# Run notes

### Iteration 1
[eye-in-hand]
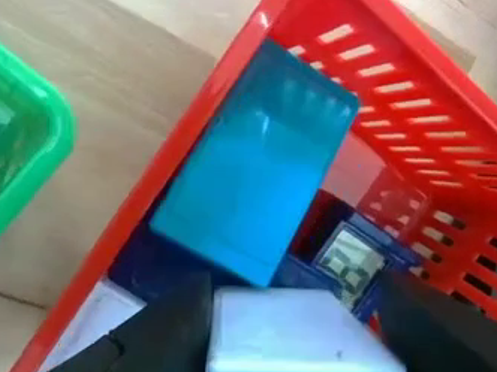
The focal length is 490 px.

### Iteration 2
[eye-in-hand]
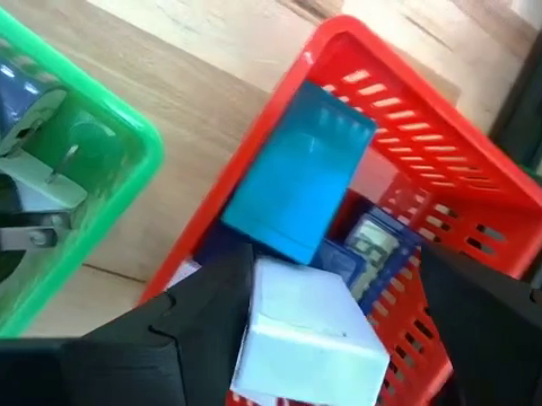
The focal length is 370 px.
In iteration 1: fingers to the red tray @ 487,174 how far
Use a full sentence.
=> The separation between the fingertips and the red tray @ 487,174 measures 2.9 inches.
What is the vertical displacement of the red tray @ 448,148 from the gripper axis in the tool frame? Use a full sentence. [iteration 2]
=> In the eye-in-hand camera, the up/down gap between the gripper's aim and the red tray @ 448,148 is 1.0 inches up.
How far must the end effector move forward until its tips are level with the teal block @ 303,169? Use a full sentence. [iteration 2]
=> Along the gripper's pointing direction, the teal block @ 303,169 lies ahead of the fingertips by 1.2 inches.
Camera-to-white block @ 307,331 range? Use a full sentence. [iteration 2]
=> The distance between the lens and the white block @ 307,331 is 3.2 inches.
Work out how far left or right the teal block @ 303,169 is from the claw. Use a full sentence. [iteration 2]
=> The sideways correction needed to align the end effector with the teal block @ 303,169 is 0.5 inches to the left.
